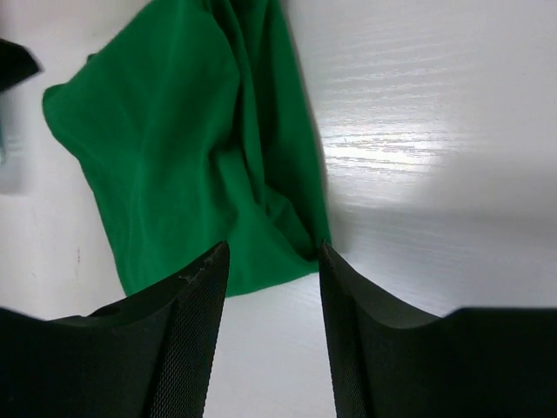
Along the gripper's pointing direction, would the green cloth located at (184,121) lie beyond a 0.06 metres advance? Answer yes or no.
Yes.
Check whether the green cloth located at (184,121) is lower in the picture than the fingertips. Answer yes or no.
No.
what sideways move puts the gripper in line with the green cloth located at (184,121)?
Roughly 0.053 metres left.
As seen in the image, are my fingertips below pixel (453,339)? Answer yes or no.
No.
